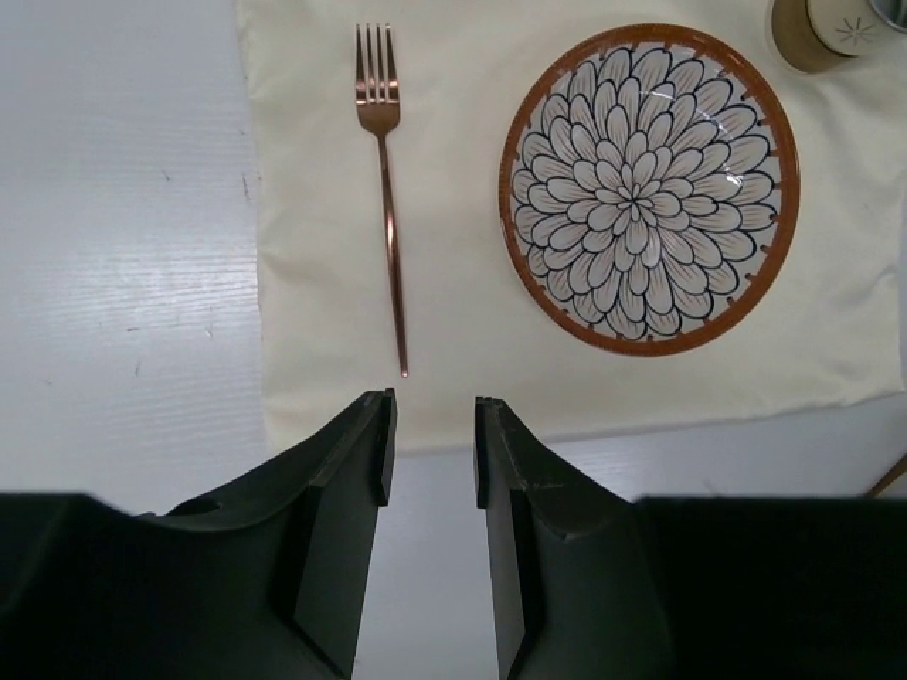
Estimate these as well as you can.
If you want to line up with the plate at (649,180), is it a left or a right move? Answer: right
how much do we shift the wrist sideways to center the fingers on the cloth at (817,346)
(in meters) Answer: right 0.277 m
how far forward must the claw go to be level with the cloth
(in meters) Answer: 0.182 m
